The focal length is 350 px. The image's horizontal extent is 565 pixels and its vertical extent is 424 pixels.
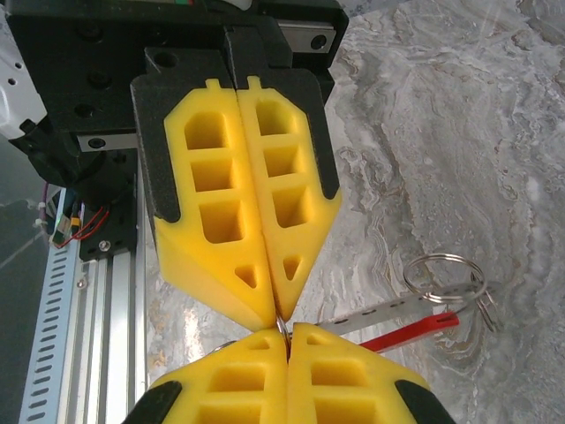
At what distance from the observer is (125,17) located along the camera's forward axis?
0.091m

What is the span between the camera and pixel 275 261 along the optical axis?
0.087m

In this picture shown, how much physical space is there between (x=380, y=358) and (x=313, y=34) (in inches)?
4.37

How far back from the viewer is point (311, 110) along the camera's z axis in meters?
0.099

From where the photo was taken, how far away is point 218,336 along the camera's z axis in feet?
1.139

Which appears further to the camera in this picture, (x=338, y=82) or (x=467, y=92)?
(x=338, y=82)

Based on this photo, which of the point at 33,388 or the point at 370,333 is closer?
the point at 370,333

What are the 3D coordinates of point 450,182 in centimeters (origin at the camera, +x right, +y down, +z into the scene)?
(19.5, -3.5, 40.1)

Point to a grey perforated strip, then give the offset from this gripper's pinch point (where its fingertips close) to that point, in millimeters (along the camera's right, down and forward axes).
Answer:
(388,309), offset (100, 58, 238)

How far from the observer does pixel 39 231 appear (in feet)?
1.522

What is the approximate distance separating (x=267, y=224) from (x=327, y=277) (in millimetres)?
287

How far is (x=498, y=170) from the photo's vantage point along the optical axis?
1.308 ft

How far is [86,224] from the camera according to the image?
0.440 meters

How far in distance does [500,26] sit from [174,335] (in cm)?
65.0

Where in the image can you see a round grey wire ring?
(446, 274)

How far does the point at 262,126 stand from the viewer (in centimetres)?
9.9

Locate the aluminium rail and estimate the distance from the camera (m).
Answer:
[79,336], 0.372 m

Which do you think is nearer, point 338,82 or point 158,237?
point 158,237

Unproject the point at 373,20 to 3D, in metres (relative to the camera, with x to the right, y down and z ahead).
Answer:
(0.160, -0.340, 0.606)
